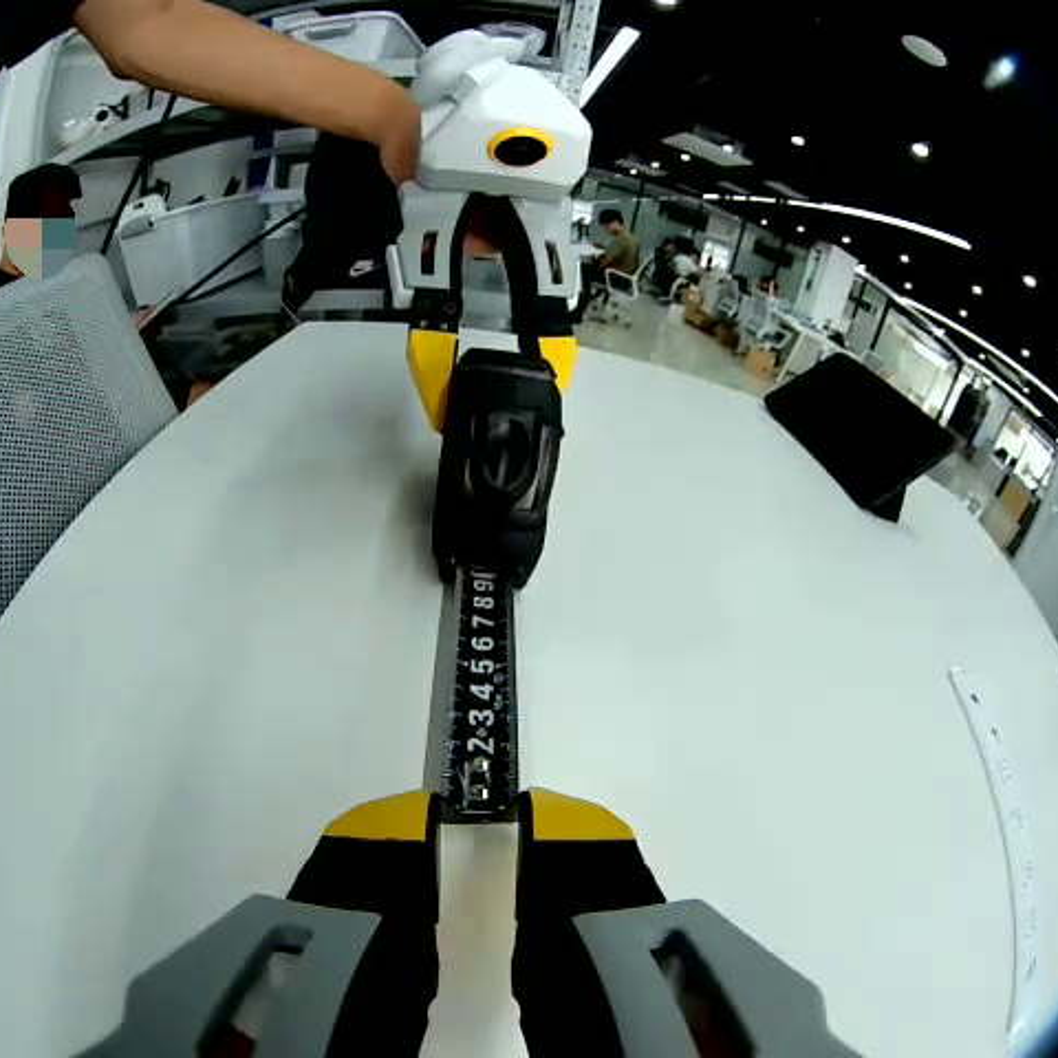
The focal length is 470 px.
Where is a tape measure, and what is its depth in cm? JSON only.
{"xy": [481, 721], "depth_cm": 14.2}
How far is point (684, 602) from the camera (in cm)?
20.6
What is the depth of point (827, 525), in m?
0.29
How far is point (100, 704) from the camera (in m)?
0.12
